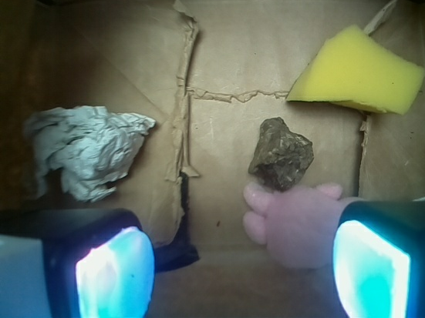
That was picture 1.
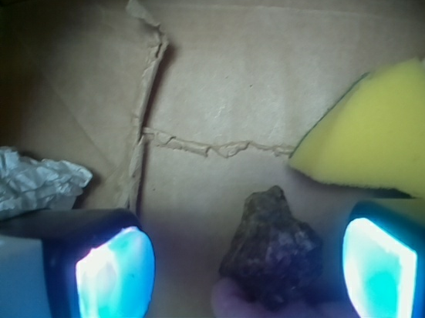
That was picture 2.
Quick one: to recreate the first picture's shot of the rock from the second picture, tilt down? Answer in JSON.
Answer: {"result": "yes"}
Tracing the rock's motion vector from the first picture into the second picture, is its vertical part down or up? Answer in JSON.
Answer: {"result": "down"}
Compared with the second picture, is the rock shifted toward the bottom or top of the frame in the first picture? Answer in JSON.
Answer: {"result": "top"}
